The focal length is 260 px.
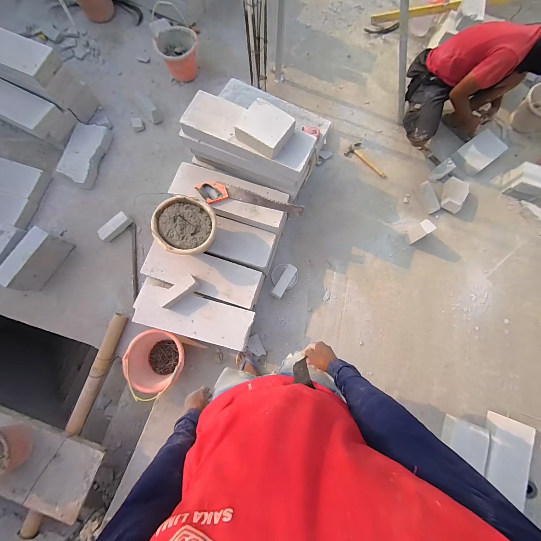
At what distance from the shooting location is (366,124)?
1723 mm

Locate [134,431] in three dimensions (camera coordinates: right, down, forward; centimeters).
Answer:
(-82.7, 98.2, 155.0)

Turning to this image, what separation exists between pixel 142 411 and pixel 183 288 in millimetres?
952

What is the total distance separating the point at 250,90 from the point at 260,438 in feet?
5.013

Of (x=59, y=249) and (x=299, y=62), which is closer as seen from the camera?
(x=59, y=249)

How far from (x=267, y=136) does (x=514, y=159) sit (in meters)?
1.742

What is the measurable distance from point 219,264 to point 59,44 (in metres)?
1.920

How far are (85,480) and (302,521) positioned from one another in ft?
4.955

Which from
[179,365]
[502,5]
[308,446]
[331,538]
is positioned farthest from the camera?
[502,5]

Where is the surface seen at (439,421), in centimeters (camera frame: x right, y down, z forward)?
(87.4, 78.1, 131.1)

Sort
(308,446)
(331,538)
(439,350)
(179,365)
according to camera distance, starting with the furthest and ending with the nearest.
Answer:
(439,350) > (179,365) > (308,446) > (331,538)

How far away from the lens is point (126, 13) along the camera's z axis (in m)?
1.785

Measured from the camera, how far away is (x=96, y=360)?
134.6 centimetres

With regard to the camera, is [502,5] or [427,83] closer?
[427,83]

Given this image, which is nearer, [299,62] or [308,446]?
[308,446]

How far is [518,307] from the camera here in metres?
1.454

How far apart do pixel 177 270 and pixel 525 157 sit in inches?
88.54

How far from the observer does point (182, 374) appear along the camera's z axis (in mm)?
1373

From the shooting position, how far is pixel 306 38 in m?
1.820

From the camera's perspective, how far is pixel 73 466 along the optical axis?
1.194 m

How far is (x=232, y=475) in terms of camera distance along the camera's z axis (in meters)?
0.276

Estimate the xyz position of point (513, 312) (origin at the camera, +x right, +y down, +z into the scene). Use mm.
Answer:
(1389, 239, 1449)

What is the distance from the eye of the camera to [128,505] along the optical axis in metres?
0.366
